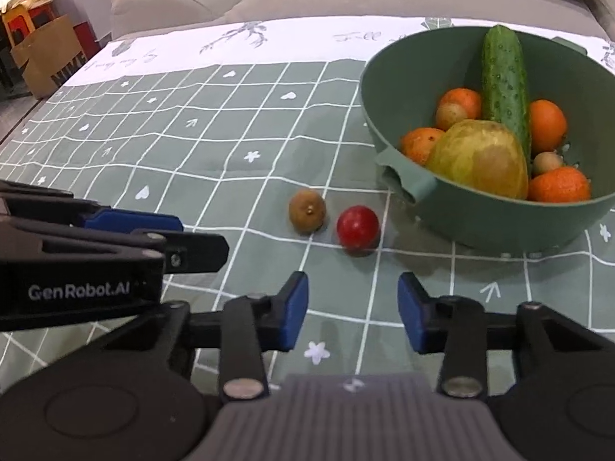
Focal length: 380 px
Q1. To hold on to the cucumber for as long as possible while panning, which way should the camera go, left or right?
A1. right

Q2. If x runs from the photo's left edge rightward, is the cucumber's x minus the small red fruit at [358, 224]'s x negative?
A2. no

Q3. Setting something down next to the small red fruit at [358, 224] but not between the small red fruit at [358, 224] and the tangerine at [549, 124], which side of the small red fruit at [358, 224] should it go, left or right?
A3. left

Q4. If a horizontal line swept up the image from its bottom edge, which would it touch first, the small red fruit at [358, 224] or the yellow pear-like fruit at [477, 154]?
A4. the small red fruit

